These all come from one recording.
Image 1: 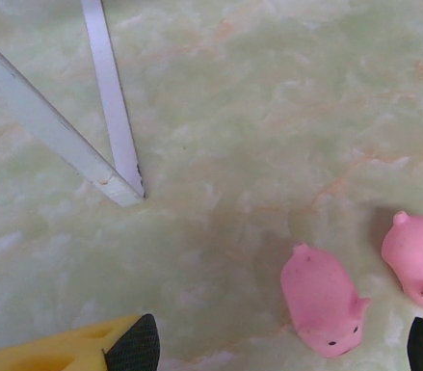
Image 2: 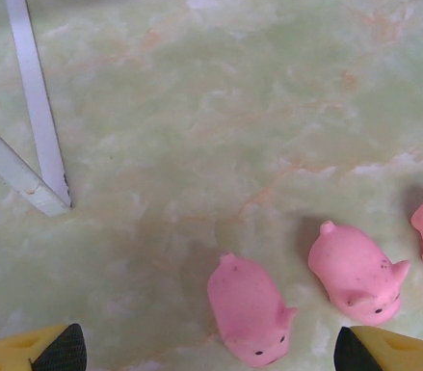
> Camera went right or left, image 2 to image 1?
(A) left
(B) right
A
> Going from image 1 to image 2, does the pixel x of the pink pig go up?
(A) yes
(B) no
B
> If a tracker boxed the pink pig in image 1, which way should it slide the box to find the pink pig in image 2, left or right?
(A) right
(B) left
B
